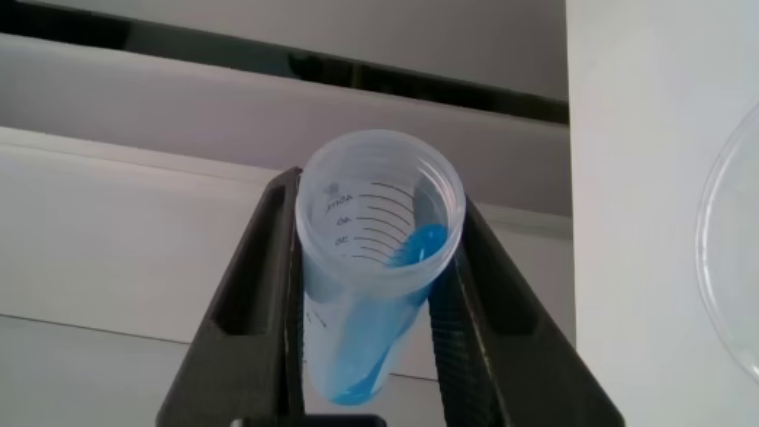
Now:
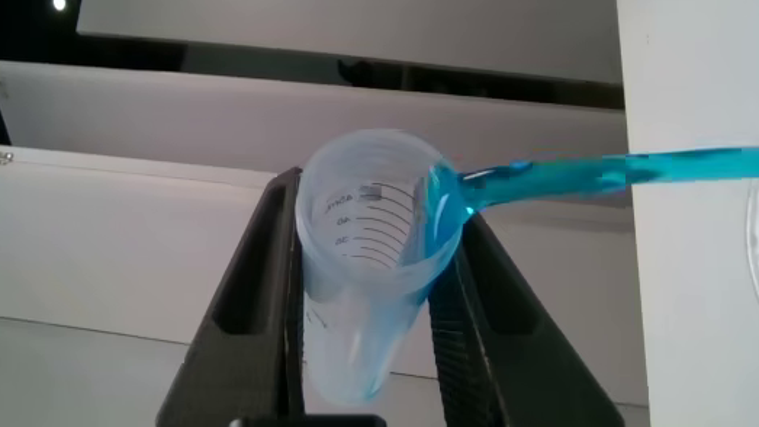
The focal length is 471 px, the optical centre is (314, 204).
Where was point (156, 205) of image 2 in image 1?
[101, 189]
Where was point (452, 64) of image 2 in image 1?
[404, 67]
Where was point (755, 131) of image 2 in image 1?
[705, 152]
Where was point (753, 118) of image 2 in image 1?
[704, 140]
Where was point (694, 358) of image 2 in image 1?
[641, 354]
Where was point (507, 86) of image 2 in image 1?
[454, 92]
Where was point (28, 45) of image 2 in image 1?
out of view
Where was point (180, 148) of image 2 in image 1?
[127, 131]
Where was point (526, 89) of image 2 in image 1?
[471, 96]
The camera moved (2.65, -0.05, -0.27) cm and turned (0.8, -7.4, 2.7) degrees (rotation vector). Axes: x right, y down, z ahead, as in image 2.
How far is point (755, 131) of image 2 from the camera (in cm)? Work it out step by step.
Match in image 1: (705, 152)
Lens distortion: small
With the camera's turn undone = (705, 152) rotated by (-0.8, 7.4, -2.7) degrees = (817, 130)
Shift in x = 817 - 755 = 62 px
Pixels from centre = 817 - 314 = 503 px
Depth = (focal length * move right - pixels from centre * move ahead) / shift = (471 * 2.65 - 503 * (-0.27)) / 62 = (1248.15 - (-135.81)) / 62 = 1383.96 / 62 = 22.3 cm
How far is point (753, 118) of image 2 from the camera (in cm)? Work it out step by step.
Match in image 1: (704, 140)
Lens distortion: small
With the camera's turn undone = (704, 140) rotated by (-0.8, 7.4, -2.7) degrees = (814, 117)
Shift in x = 814 - 753 = 61 px
Pixels from centre = 814 - 314 = 500 px
Depth = (focal length * move right - pixels from centre * move ahead) / shift = (471 * 2.65 - 500 * (-0.27)) / 61 = (1248.15 - (-135)) / 61 = 1383.15 / 61 = 22.7 cm
